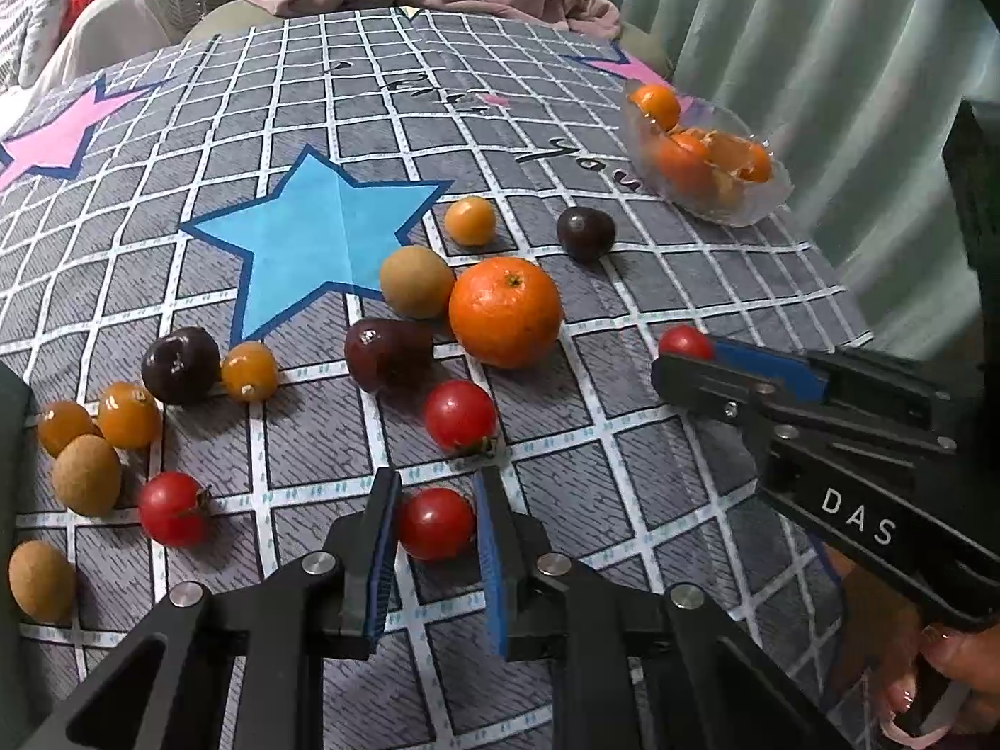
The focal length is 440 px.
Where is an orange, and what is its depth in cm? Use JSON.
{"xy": [504, 311], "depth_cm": 13.5}
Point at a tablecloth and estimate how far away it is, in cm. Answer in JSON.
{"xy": [575, 523], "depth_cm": 13.1}
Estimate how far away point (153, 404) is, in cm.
12.4
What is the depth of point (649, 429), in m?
0.150
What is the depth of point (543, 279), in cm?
14.1
